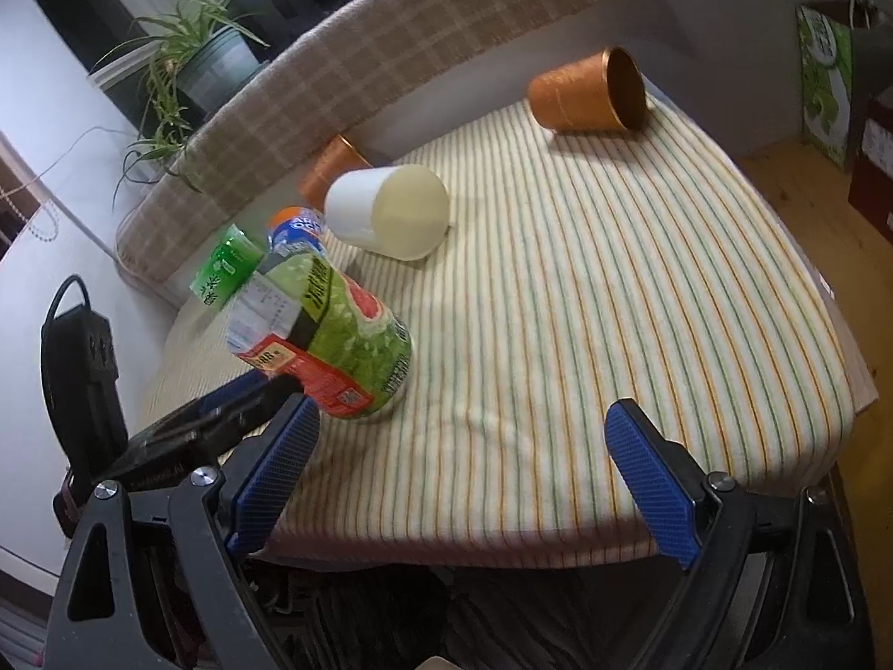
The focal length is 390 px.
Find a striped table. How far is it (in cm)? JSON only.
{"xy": [614, 292], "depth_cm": 21.0}
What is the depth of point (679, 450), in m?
0.079
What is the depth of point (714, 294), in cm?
17.5
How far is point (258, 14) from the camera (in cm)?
91.3
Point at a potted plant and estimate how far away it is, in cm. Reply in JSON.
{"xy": [203, 52], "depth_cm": 43.9}
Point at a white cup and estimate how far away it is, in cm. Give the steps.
Location: (387, 213)
Opposite edges: (386, 167), (386, 256)
Span in pixels = 256 − 167 = 89 px
Real span ≈ 6.8 cm
Distance = focal length × real span / span in pixels = 390 × 6.8 / 89 = 29.8 cm
